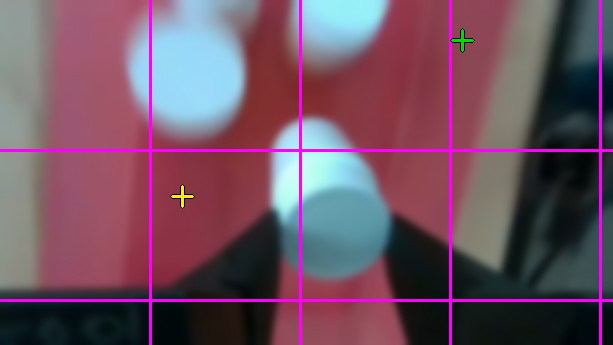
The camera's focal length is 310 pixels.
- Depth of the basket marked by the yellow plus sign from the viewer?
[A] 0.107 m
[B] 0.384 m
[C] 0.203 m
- [C]
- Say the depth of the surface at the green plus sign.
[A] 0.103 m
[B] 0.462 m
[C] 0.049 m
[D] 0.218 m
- [D]
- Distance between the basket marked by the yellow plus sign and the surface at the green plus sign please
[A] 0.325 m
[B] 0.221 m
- [B]
